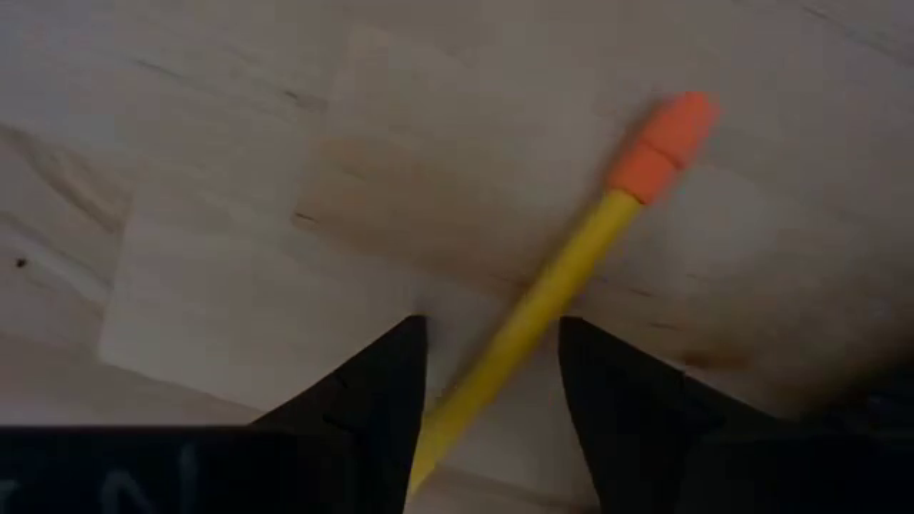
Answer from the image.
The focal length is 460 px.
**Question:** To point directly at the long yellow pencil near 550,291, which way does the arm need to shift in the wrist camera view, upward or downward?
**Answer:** up

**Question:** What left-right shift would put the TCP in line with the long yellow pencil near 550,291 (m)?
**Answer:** right by 0.01

